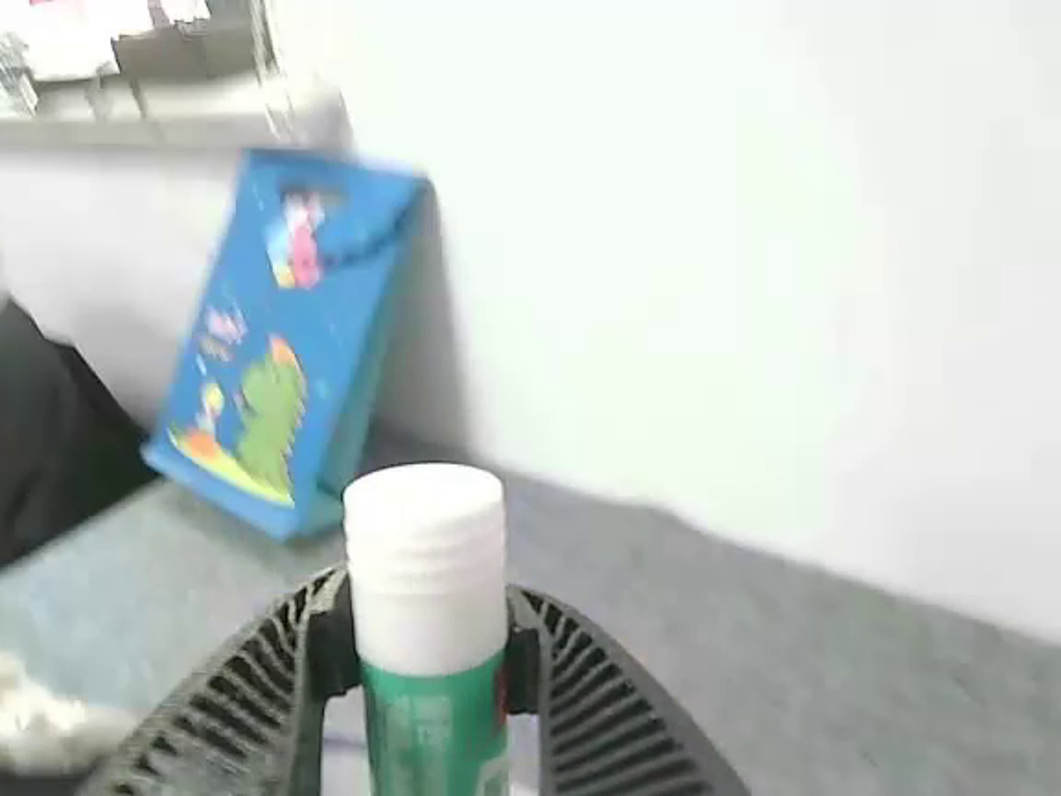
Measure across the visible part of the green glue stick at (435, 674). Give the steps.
Actual span ≈ 1.9 cm
Edge pixels: (363, 677), (501, 672)
Span in the image = √((501 − 363)² + (677 − 672)²) = 138 px
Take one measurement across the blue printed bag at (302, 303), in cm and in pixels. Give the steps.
Actual span ≈ 26.9 cm
Edge pixels: (232, 513), (350, 162)
Span in the image = √((350 − 232)² + (513 − 162)²) = 370 px
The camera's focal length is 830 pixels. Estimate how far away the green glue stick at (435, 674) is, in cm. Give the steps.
Distance from the camera = focal length × actual span / span in the image = 830 × 1.9 / 138 = 11.4 cm
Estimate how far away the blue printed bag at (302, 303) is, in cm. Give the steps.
Distance from the camera = focal length × actual span / span in the image = 830 × 26.9 / 370 = 60.3 cm
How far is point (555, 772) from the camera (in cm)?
8.9
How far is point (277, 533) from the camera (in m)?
0.568
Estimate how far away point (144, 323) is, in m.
0.973
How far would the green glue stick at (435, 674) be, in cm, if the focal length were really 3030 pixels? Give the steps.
Distance from the camera = focal length × actual span / span in the image = 3030 × 1.9 / 138 = 41.7 cm
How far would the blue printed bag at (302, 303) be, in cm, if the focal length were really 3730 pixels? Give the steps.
Distance from the camera = focal length × actual span / span in the image = 3730 × 26.9 / 370 = 271.2 cm
